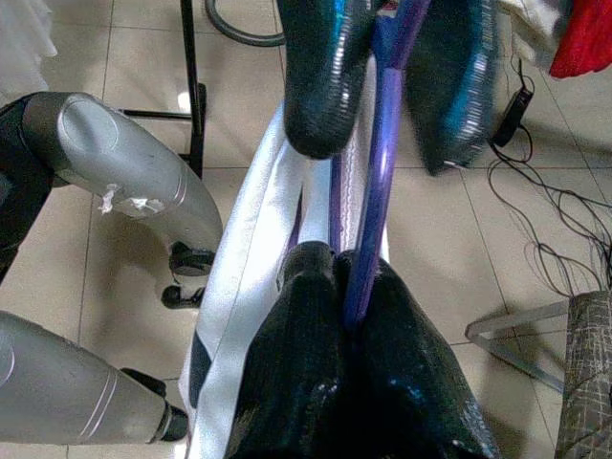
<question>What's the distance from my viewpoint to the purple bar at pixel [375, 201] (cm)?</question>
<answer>Around 6.4 cm.</answer>
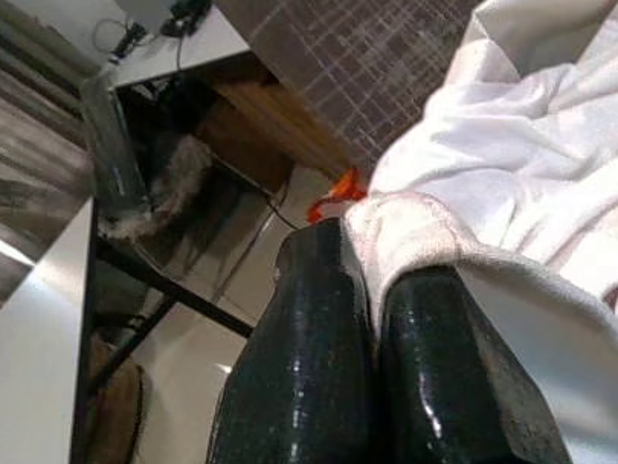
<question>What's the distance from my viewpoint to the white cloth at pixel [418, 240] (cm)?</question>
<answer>Around 8.3 cm.</answer>
